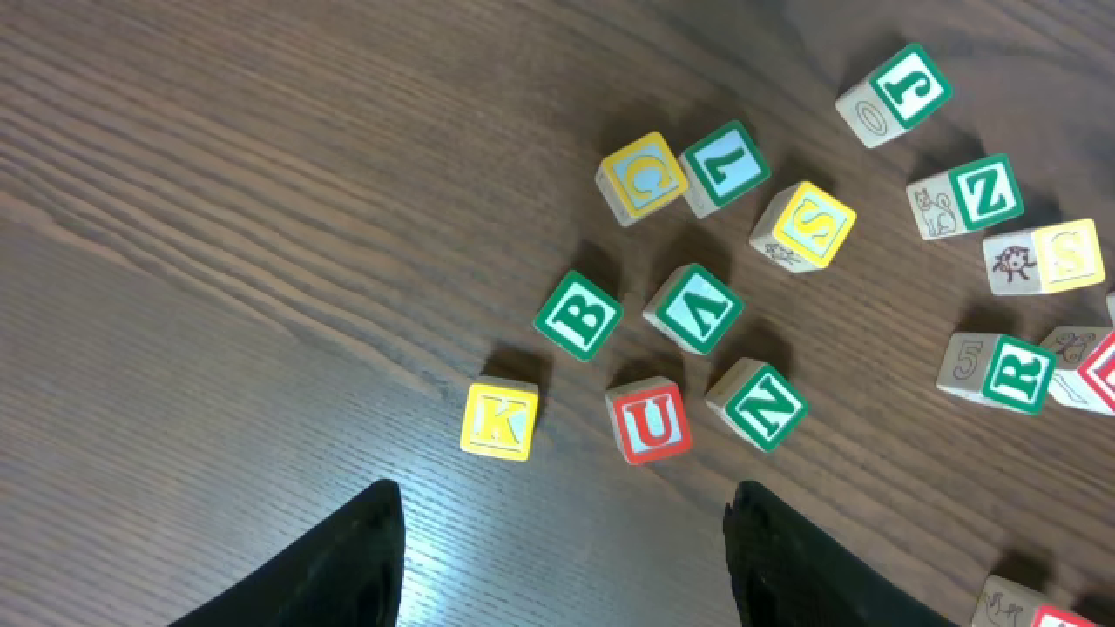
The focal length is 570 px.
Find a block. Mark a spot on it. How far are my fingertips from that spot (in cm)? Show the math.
Where the fingertips would meet: pixel (556, 514), depth ≈ 9.5 cm
Block: pixel (903, 93), depth ≈ 25.2 cm
Forward = object depth - fingertip depth = 25.2 - 9.5 = 15.7 cm
Right of the fingertips ≈ 15.4 cm
Down from the fingertips ≈ -13.3 cm
Total distance = √(forward² + right² + down²) = √(15.7² + 15.4² + (-13.3)²) = 25.7 cm
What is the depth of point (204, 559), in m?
0.27
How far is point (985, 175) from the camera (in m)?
0.25
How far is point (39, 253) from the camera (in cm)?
26.6
